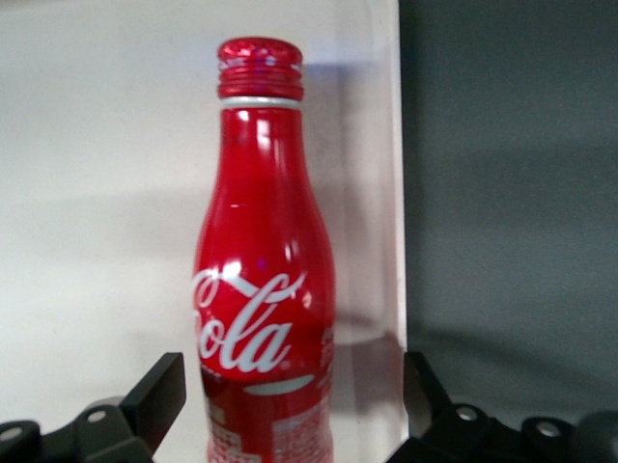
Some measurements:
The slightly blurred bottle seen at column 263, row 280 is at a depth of 0.118m.
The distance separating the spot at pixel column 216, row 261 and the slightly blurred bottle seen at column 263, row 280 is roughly 0.016m.
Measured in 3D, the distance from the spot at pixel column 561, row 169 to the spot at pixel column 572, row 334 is 0.068m.
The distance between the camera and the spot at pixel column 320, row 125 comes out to 0.152m.
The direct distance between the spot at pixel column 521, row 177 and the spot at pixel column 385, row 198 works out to 0.052m.
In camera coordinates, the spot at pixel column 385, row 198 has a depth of 0.152m.
